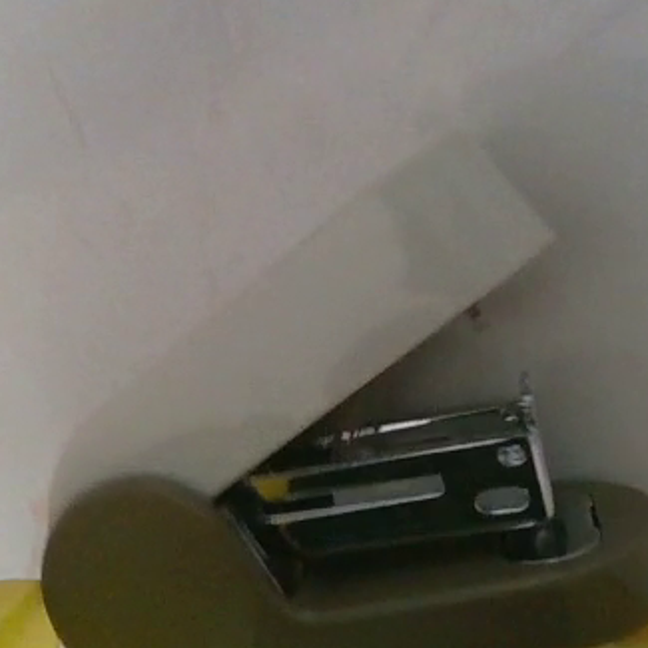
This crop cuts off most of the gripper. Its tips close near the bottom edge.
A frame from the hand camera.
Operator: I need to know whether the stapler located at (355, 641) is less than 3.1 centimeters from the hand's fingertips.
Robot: Yes
